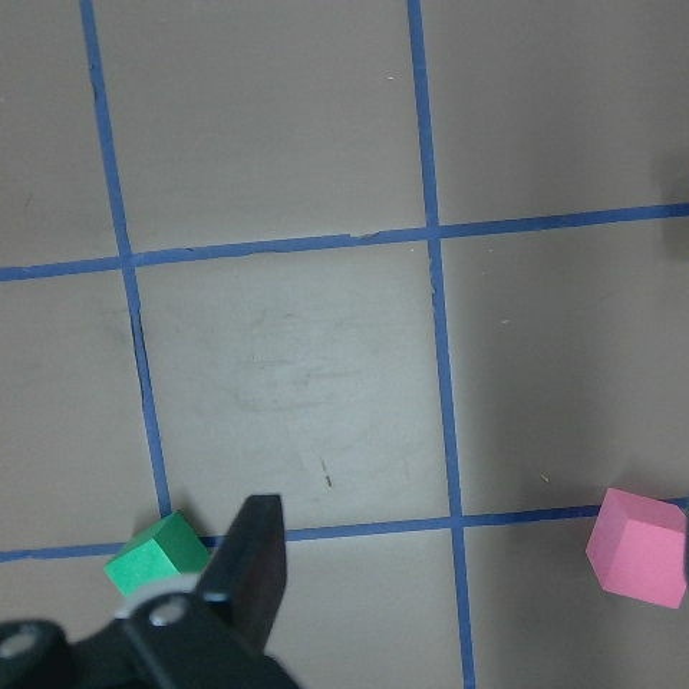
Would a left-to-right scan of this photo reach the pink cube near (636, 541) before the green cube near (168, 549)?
no

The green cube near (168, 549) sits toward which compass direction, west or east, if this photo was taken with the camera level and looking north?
west

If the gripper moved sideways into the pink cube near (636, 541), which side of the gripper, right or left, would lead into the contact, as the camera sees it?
right

